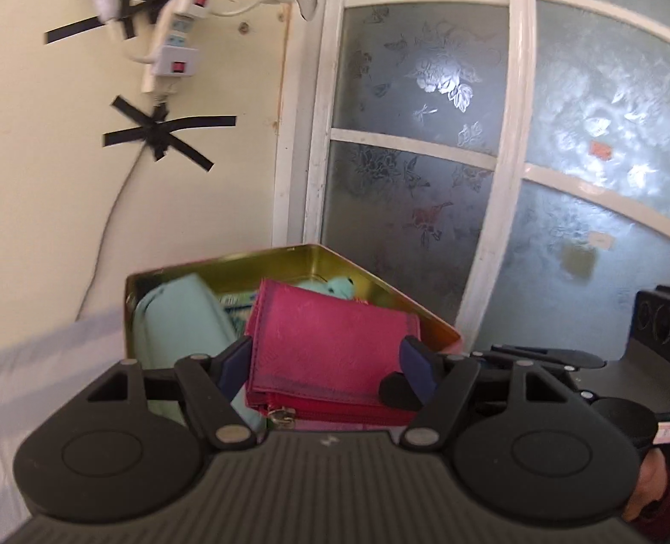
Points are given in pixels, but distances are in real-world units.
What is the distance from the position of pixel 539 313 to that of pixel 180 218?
0.566 metres

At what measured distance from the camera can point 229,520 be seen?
3.8 cm

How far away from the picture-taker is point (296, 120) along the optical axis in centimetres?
54.1

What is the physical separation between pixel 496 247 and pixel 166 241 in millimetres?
492

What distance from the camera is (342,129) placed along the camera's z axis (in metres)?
0.545

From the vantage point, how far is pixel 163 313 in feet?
0.984

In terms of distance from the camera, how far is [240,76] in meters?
0.453

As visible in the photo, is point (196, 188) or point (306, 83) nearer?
point (196, 188)

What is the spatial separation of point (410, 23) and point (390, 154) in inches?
9.48

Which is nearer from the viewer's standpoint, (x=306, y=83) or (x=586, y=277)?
(x=586, y=277)

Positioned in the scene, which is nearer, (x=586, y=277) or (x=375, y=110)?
(x=586, y=277)

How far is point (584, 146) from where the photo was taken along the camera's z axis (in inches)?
11.31

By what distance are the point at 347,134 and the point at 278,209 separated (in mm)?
200

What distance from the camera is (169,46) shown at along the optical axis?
0.926 feet

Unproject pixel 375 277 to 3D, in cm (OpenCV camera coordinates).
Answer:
(5.1, 0.7, 41.1)

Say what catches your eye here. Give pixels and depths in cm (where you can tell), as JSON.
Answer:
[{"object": "open pink tin", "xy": [232, 260], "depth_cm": 43.7}, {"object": "power strip", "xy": [172, 57], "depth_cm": 29.4}, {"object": "striped bed sheet", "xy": [57, 348], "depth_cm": 28.9}, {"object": "frosted glass window", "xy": [421, 185]}, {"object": "pink wallet", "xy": [331, 335]}, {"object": "teal pouch", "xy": [181, 318], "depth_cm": 29.0}]

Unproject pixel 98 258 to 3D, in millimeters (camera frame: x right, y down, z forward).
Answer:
(-336, -18, 365)

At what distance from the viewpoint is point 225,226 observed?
546 mm
